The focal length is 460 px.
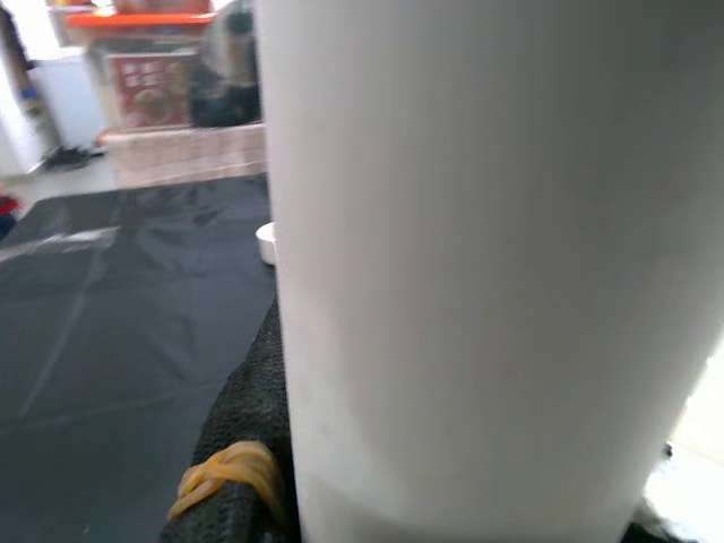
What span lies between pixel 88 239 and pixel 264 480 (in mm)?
649

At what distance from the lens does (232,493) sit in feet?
0.202

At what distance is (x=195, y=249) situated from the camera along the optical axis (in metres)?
0.567

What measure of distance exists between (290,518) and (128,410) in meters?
0.325

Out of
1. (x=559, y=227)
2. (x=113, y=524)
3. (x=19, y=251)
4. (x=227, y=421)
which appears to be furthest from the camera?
(x=19, y=251)

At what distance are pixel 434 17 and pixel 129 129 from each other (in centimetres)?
130.4

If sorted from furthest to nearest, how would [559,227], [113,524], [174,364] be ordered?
[174,364] > [113,524] > [559,227]

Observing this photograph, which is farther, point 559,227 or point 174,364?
point 174,364

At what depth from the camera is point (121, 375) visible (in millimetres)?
373

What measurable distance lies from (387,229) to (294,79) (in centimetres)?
2.1

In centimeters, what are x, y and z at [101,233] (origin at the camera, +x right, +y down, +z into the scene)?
(-35.5, -4.6, 61.9)

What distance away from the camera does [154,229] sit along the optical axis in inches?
24.55

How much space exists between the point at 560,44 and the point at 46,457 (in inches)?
14.92

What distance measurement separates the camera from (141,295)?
477 mm

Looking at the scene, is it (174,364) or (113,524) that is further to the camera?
(174,364)

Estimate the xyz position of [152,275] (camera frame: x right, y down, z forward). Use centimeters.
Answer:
(-23.6, 0.9, 51.2)

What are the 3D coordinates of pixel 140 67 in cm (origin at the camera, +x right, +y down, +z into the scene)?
(-53.6, -48.3, 110.0)

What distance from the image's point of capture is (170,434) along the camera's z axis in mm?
319

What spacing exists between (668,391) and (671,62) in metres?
0.041

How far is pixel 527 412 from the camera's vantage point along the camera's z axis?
5.7 centimetres

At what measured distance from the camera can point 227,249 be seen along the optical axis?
1.849ft

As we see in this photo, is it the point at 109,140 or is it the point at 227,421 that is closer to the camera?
the point at 227,421

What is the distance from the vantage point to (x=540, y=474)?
0.205 feet
